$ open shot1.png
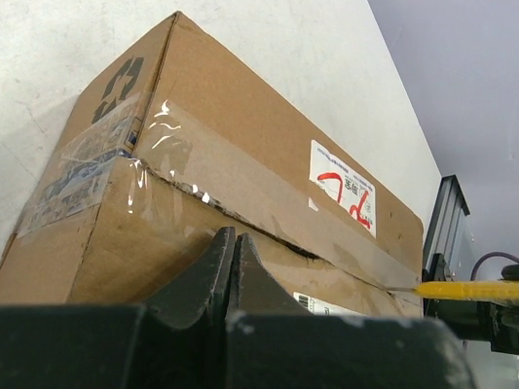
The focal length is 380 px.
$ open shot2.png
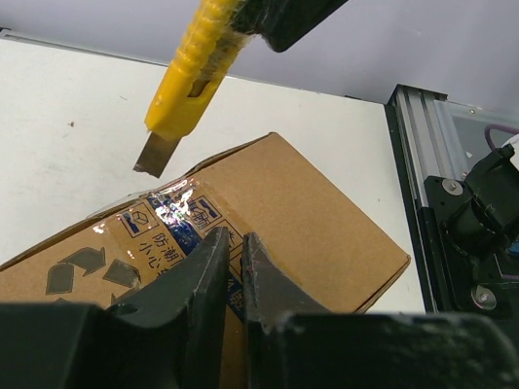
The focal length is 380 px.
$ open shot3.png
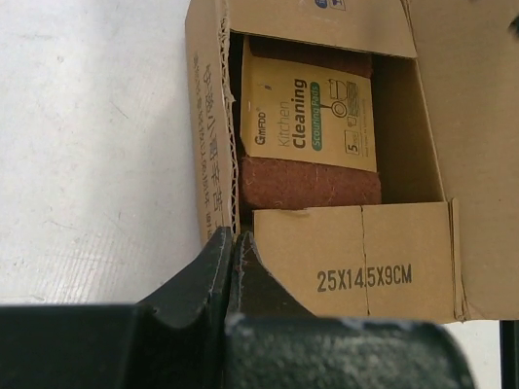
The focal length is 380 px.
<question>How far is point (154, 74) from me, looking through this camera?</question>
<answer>Roughly 30.9 centimetres from the viewpoint.</answer>
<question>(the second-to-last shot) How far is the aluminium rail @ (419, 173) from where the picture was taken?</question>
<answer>Approximately 56.0 centimetres.</answer>
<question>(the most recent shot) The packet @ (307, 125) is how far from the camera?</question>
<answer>It's about 25.8 centimetres away.</answer>
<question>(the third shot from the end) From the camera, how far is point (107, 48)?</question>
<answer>Estimated at 22.6 centimetres.</answer>
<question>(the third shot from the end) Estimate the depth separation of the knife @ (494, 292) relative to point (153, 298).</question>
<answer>12.4 centimetres more distance.</answer>
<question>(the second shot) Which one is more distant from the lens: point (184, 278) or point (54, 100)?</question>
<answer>Looks like point (54, 100).</answer>
